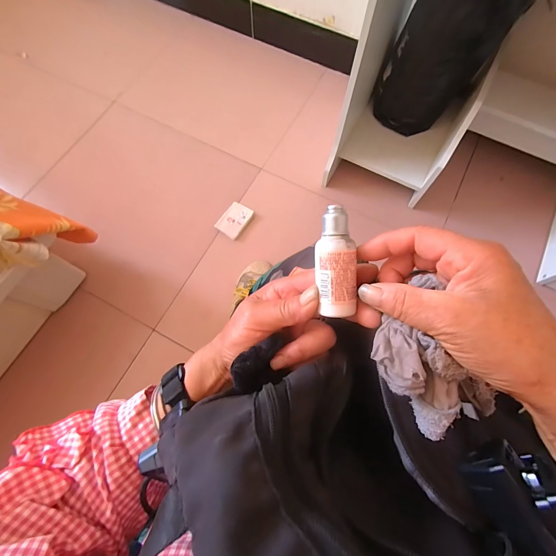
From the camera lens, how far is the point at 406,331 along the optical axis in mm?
196

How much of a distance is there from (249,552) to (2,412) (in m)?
1.029

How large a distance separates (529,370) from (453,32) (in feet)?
2.655

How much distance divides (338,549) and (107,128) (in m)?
1.207

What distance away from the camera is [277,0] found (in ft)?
3.287

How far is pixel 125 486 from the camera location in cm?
24.8

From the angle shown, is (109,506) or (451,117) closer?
(109,506)

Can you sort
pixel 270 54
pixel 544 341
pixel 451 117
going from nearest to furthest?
pixel 544 341
pixel 451 117
pixel 270 54

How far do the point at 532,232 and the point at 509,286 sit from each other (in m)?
1.007

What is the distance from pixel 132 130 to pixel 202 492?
113.8 centimetres

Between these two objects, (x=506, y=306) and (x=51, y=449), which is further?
(x=51, y=449)

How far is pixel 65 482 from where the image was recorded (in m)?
0.243

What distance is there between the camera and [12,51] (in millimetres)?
1085

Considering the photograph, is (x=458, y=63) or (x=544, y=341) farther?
(x=458, y=63)

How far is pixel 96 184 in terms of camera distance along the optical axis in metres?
0.986

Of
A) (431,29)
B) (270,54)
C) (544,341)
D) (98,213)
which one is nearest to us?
(544,341)

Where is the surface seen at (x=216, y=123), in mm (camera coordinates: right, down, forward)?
(-240, -601, 1190)

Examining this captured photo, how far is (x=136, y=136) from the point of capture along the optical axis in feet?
3.326

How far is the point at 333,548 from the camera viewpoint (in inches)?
5.18

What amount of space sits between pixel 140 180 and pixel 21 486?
38.83 inches

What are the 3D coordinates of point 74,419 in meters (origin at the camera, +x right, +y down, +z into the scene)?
(-0.218, 0.152, 0.327)

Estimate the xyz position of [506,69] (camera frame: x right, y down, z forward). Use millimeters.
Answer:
(642, -587, 860)

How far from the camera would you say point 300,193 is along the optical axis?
95.5cm
